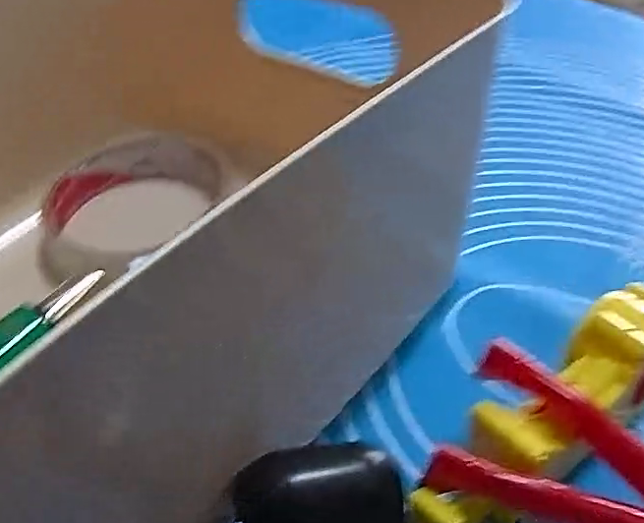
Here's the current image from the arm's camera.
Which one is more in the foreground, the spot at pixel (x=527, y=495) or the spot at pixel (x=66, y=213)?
The spot at pixel (x=527, y=495)

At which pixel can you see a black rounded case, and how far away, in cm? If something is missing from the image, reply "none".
(x=326, y=521), 16.9 cm

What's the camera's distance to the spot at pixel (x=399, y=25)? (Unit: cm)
~25.6 cm

